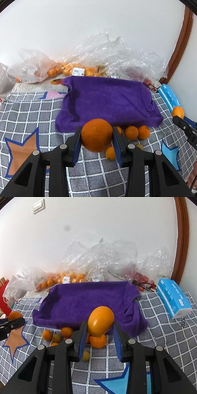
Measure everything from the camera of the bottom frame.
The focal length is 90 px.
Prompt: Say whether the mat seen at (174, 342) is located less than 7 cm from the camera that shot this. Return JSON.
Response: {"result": false}

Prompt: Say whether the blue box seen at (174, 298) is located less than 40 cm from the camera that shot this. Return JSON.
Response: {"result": true}

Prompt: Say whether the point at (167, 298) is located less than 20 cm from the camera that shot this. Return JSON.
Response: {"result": false}

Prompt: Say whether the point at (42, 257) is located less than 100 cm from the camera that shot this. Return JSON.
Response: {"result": true}

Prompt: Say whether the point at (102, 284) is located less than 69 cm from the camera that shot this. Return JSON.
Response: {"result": true}

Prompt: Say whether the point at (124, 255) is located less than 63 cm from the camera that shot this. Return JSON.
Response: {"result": true}

